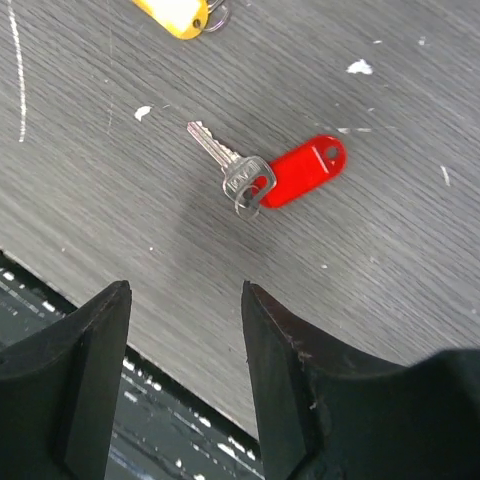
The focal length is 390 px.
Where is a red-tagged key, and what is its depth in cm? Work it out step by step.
Pixel: (312, 164)
Opposite edges: (289, 152), (311, 190)
Span in the image = √((311 - 289)² + (190 - 152)²) = 44 px
Physical span ≈ 2.1 cm
Depth = focal length · physical span / span in the image = 390 · 2.1 / 44 = 18.6 cm
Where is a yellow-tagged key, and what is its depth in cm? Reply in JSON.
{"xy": [181, 17], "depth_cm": 18.3}
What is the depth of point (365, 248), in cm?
19.6
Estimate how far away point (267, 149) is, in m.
0.19
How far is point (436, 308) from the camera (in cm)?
19.6
